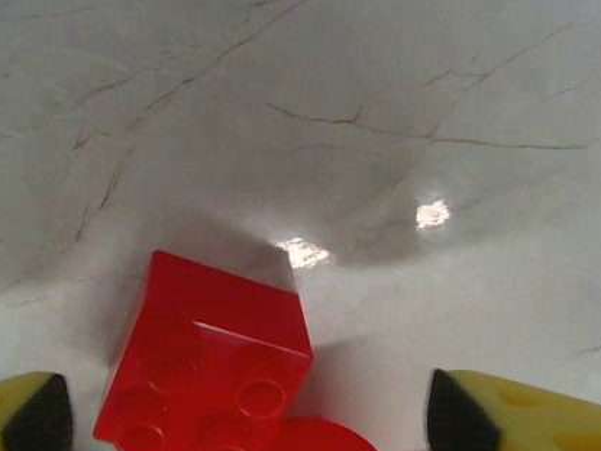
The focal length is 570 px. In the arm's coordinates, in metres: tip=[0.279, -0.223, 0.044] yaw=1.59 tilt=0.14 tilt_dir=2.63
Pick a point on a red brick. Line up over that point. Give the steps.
Red brick: at (209, 366)
Spot straight below the gripper: (245, 378)
Error right in the picture ≈ -0.007 m
Error up in the picture ≈ 0.002 m
Picture right, in the arm's axes = (cos(yaw), sin(yaw)) = (cos(1.59), sin(1.59)) = (-0.019, 1.000)
Picture up, in the arm's axes = (-sin(yaw), cos(yaw)) = (-1.000, -0.019)
Move = error right × picture right + error up × picture up = -0.007 × (-0.019, 1.000) + 0.002 × (-1.000, -0.019) = (-0.002, -0.007) m
New position = tip + move = (0.279, -0.223) + (-0.002, -0.007) = (0.277, -0.230) m
Distance to move = √((-0.002)² + (-0.007)²) = 0.007 m
Lined up before moving (within 0.02 m)? 0.007 < 0.02, so yes
